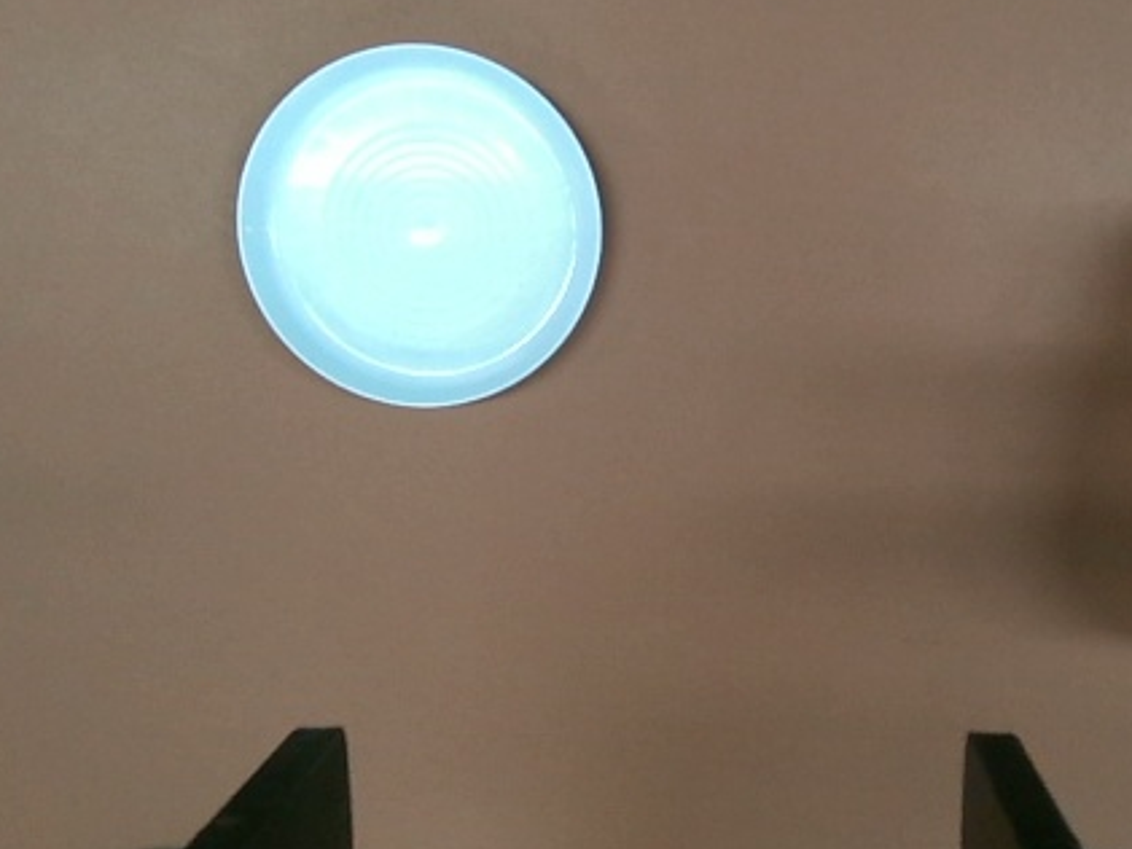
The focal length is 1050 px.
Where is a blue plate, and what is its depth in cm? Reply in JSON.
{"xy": [418, 213], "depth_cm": 54.5}
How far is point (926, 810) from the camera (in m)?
0.625
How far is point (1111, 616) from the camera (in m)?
0.616
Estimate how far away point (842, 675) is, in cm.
60.8
